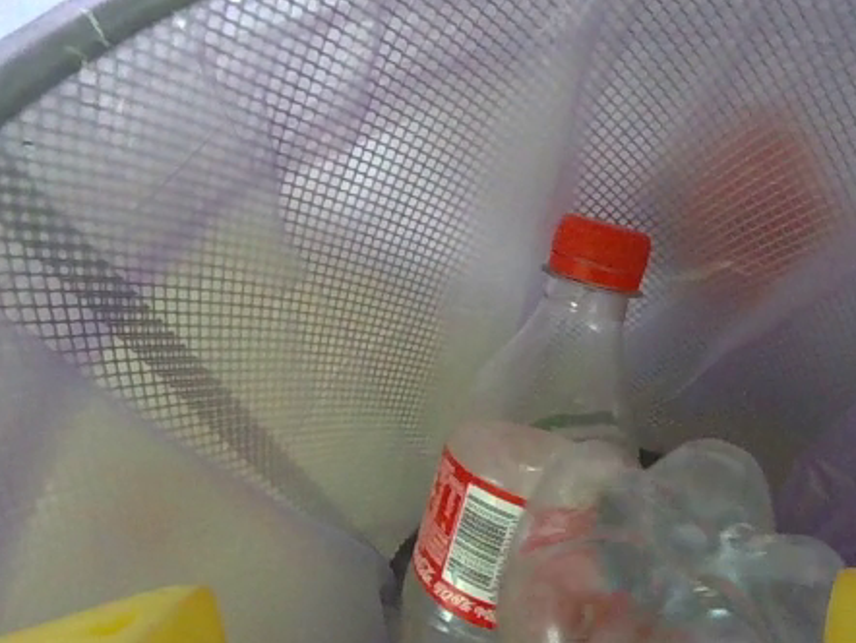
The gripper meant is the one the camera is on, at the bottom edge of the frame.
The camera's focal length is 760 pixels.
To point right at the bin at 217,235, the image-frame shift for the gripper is up.
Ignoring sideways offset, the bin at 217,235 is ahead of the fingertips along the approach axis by 10.3 centimeters.
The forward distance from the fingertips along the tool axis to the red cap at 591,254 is 13.9 centimeters.
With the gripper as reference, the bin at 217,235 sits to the left.
